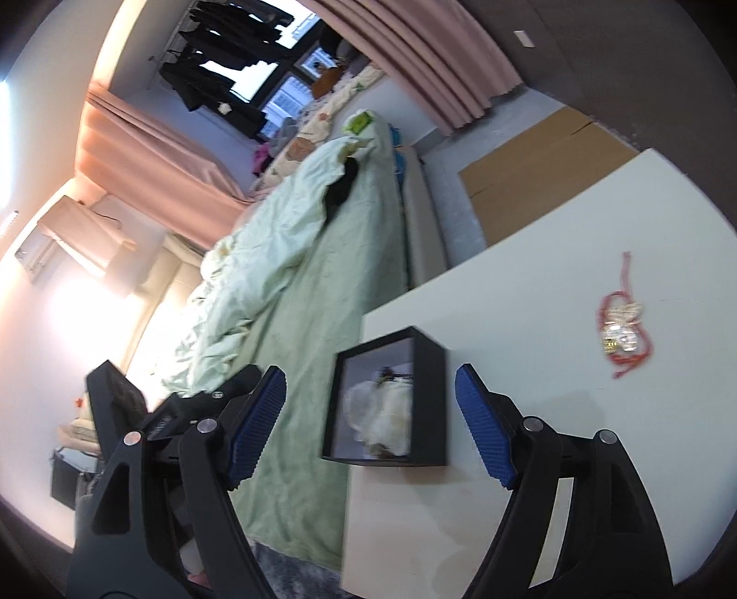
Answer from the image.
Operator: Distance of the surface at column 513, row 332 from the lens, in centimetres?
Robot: about 22.8 centimetres
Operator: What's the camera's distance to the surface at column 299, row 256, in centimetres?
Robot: about 74.0 centimetres
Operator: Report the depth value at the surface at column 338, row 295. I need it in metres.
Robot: about 0.511 metres
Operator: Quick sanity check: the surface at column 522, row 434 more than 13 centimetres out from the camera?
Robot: no
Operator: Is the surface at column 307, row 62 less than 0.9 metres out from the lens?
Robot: no
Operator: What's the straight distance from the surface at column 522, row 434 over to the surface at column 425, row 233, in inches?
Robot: about 31.9 inches
